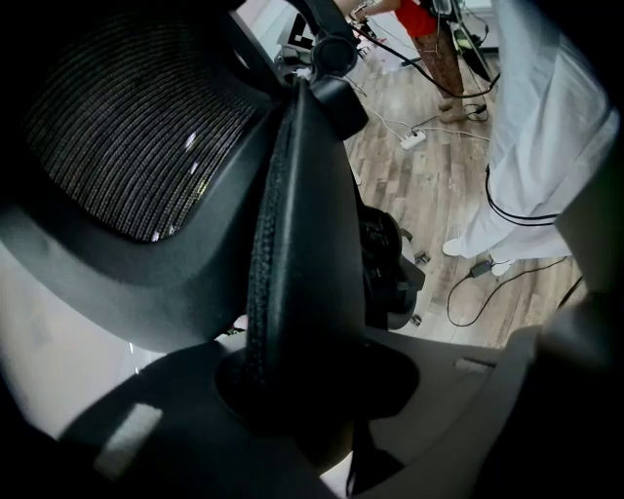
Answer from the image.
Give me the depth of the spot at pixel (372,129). 135.2 cm
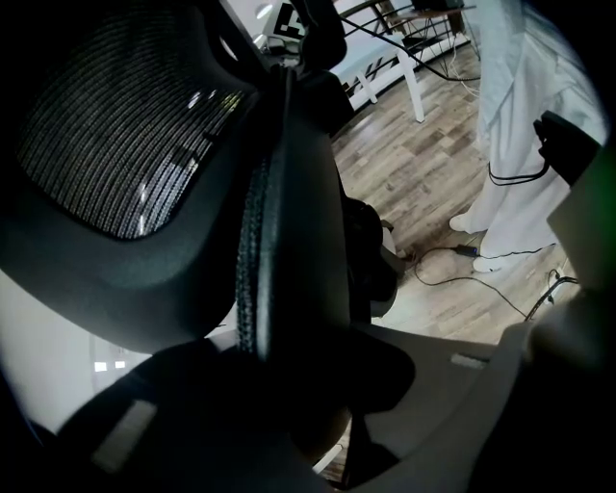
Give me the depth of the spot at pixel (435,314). 65.1 cm
